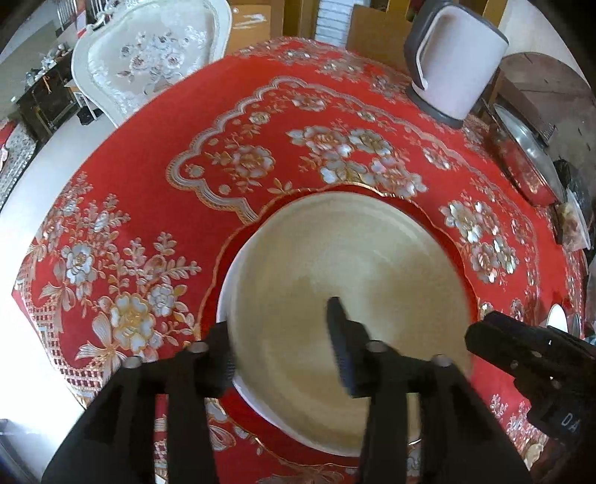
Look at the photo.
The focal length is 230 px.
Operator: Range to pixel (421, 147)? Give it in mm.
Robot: 268
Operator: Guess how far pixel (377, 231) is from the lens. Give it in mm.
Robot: 124
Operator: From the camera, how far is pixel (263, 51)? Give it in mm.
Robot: 376
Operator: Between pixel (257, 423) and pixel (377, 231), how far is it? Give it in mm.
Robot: 131
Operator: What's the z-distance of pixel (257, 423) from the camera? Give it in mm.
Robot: 101
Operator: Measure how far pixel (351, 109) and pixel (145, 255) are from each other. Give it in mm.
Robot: 324
